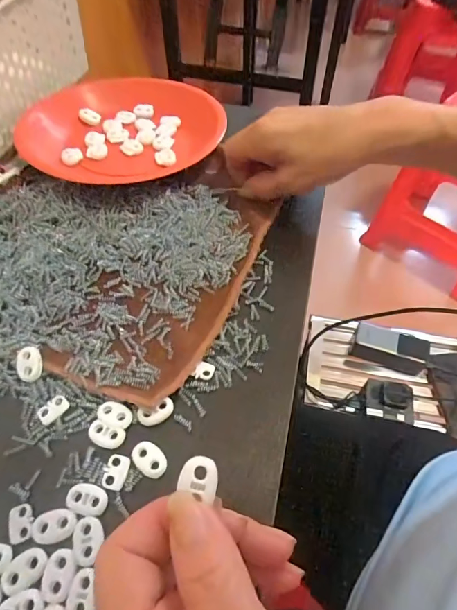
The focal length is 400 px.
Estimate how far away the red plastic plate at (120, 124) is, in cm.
41.0
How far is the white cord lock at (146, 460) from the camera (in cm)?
23.1
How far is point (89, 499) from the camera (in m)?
0.22
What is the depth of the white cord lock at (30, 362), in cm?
25.8
